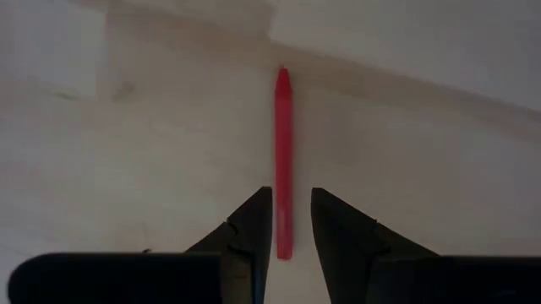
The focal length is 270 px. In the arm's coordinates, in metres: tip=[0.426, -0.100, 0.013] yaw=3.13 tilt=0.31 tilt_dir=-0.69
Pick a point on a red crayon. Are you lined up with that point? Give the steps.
Red crayon: at (283, 160)
Where the gripper would land: (305, 186)
Error right in the picture ≈ -0.010 m
Error up in the picture ≈ 0.013 m
Picture right, in the arm's axes = (cos(yaw), sin(yaw)) = (cos(3.13), sin(3.13)) = (-1.000, 0.012)
Picture up, in the arm's axes = (-sin(yaw), cos(yaw)) = (-0.012, -1.000)
Move = error right × picture right + error up × picture up = -0.010 × (-1.000, 0.012) + 0.013 × (-0.012, -1.000) = (0.010, -0.013) m
Target = tip + move = (0.426, -0.100) + (0.010, -0.013) = (0.436, -0.113) m
Length of the move = √(0.010² + (-0.013)²) = 0.016 m
Lined up (within 0.02 m)? 0.016 < 0.02, so yes
